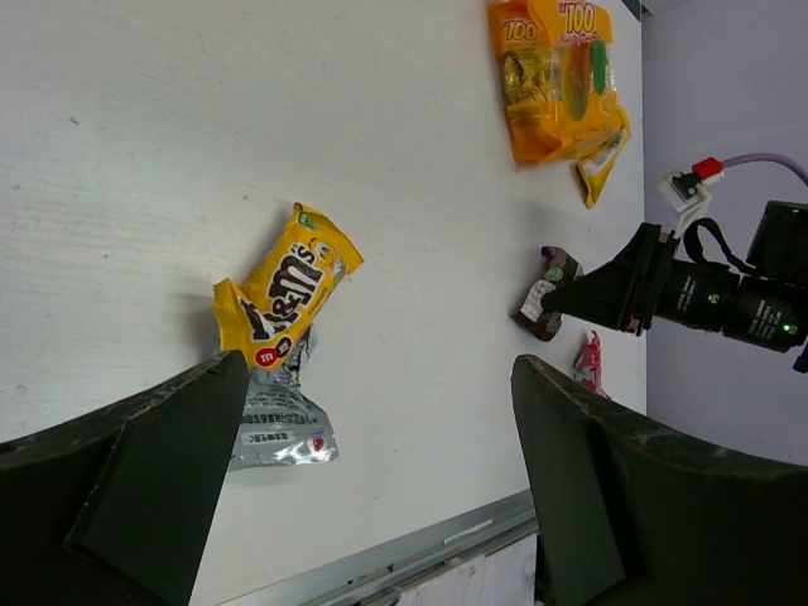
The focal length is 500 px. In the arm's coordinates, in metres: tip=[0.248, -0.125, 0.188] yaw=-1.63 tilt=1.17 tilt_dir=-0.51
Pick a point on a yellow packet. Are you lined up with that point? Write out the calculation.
Yellow packet: pixel (261, 316)
Where the gripper would land, going straight down: (162, 358)
Error right in the picture: about 0.034 m
Error up in the picture: about 0.023 m
Picture right, in the arm's axes = (cos(yaw), sin(yaw)) = (cos(-1.63), sin(-1.63)) = (-0.059, -0.998)
Picture up, in the arm's axes = (-sin(yaw), cos(yaw)) = (0.998, -0.059)
Move = error right * picture right + error up * picture up = 0.034 * (-0.059, -0.998) + 0.023 * (0.998, -0.059) = (0.021, -0.035) m
Goal = tip + move = (0.248, -0.125) + (0.021, -0.035) = (0.269, -0.160) m
Length of the move = sqrt(0.021^2 + (-0.035)^2) = 0.041 m
Lined up (within 0.02 m)? 0.041 >= 0.02, so no
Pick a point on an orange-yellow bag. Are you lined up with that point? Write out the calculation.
Orange-yellow bag: pixel (551, 53)
Where the gripper would land, going straight down: (162, 358)
Error right in the picture: about 0.317 m
Error up in the picture: about 0.286 m
Picture right, in the arm's axes = (cos(yaw), sin(yaw)) = (cos(-1.63), sin(-1.63)) = (-0.059, -0.998)
Picture up, in the arm's axes = (-sin(yaw), cos(yaw)) = (0.998, -0.059)
Move = error right * picture right + error up * picture up = 0.317 * (-0.059, -0.998) + 0.286 * (0.998, -0.059) = (0.267, -0.333) m
Goal = tip + move = (0.248, -0.125) + (0.267, -0.333) = (0.515, -0.458) m
Length of the move = sqrt(0.267^2 + (-0.333)^2) = 0.427 m
Lined up (within 0.02 m)? 0.427 >= 0.02, so no
